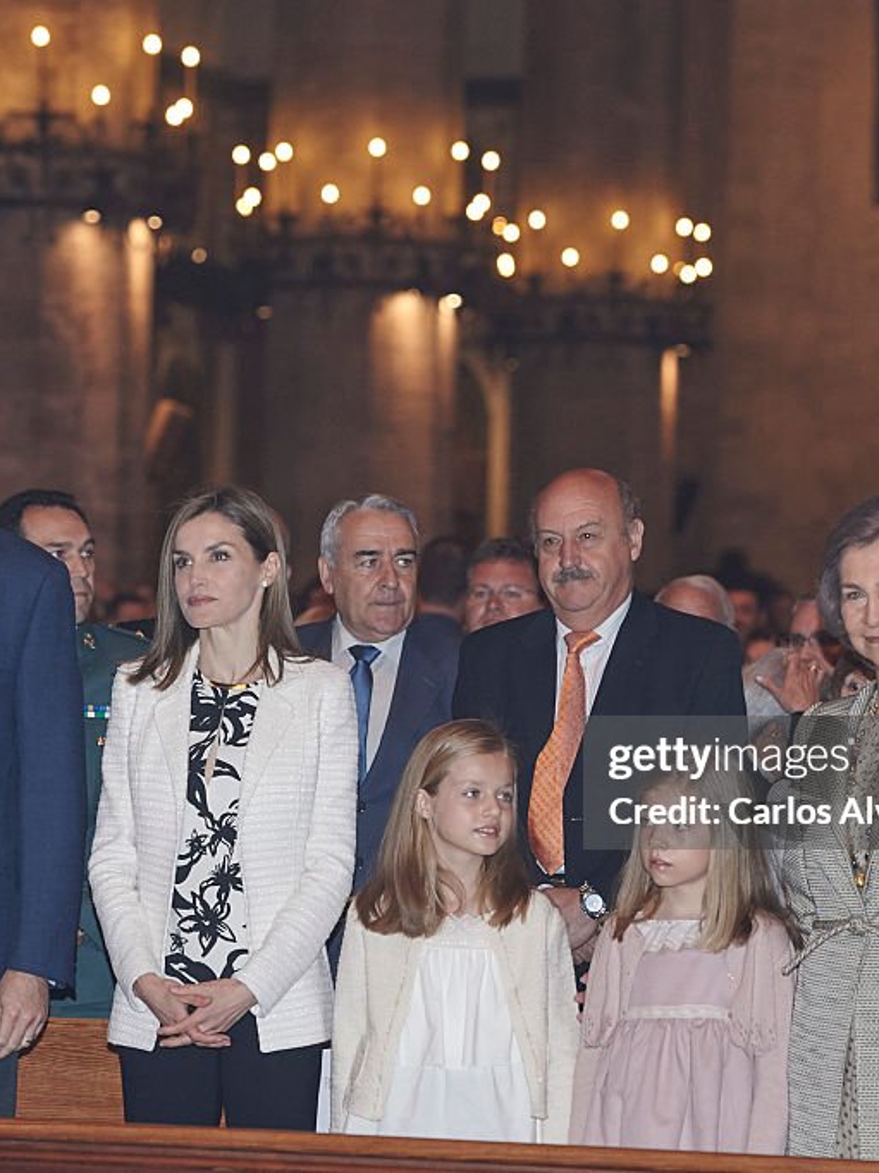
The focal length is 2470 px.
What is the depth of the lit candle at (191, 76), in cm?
1486.7
